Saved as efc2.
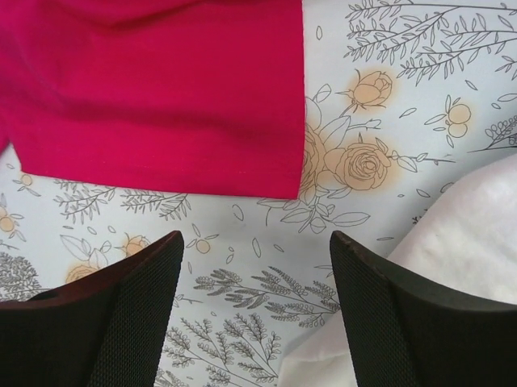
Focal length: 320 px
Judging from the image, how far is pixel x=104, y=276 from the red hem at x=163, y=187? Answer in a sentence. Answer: The Euclidean distance from pixel x=104, y=276 to the red hem at x=163, y=187 measures 109 mm.
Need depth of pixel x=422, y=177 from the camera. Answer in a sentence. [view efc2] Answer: The range from the camera to pixel x=422, y=177 is 167 mm.
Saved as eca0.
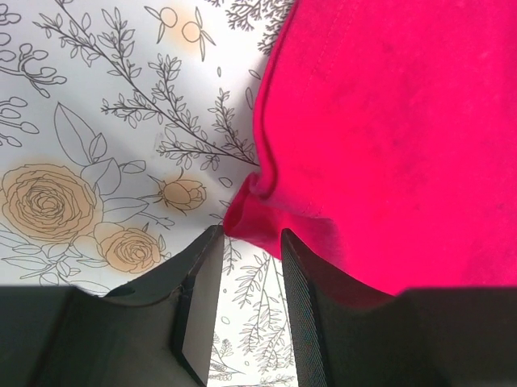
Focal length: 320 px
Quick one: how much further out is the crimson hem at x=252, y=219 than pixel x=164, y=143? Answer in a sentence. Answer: From the camera, the crimson hem at x=252, y=219 is more distant than pixel x=164, y=143 by 21 mm.
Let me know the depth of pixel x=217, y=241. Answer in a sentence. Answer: Seen from the camera, pixel x=217, y=241 lies at a depth of 129 mm.
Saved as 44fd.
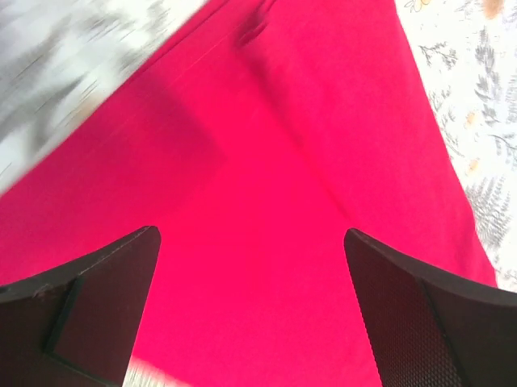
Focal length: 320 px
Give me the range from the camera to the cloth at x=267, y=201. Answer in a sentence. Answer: From the viewpoint of this photo, the cloth at x=267, y=201 is 249 mm away.
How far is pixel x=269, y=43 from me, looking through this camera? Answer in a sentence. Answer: In this image, the depth of pixel x=269, y=43 is roughly 210 mm.
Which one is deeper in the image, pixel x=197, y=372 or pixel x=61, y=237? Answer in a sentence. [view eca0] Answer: Of pixel x=61, y=237 and pixel x=197, y=372, the more distant from the viewpoint is pixel x=61, y=237.
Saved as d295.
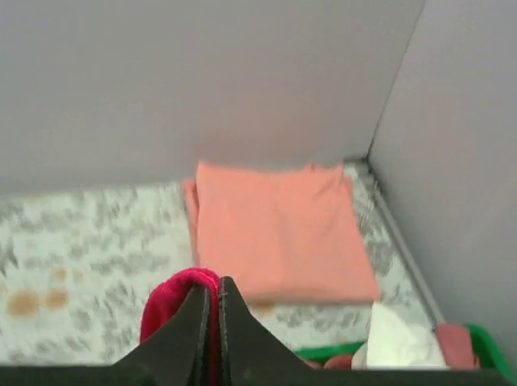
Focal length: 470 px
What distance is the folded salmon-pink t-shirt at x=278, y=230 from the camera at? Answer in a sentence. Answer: The folded salmon-pink t-shirt at x=278, y=230 appears at a camera distance of 614 mm.
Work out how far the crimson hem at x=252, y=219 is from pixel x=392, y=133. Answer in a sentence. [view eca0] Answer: As the crow flies, the crimson hem at x=252, y=219 to pixel x=392, y=133 is 79 mm.
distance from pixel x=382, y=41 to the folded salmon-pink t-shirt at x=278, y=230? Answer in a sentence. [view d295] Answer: Measured point to point, pixel x=382, y=41 and the folded salmon-pink t-shirt at x=278, y=230 are 284 mm apart.
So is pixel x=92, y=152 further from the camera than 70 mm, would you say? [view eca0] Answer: Yes.
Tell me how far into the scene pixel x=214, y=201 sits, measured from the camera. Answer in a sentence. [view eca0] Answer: The image puts pixel x=214, y=201 at a depth of 150 mm.
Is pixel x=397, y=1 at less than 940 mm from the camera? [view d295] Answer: Yes.
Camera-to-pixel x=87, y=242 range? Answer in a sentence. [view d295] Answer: From the lens, pixel x=87, y=242 is about 619 mm away.
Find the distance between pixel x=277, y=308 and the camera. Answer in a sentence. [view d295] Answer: From the lens, pixel x=277, y=308 is about 581 mm away.
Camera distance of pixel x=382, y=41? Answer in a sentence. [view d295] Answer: As far as I can tell, pixel x=382, y=41 is 642 mm from the camera.
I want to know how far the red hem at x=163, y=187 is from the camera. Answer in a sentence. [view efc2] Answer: The red hem at x=163, y=187 has a depth from the camera of 195 mm.
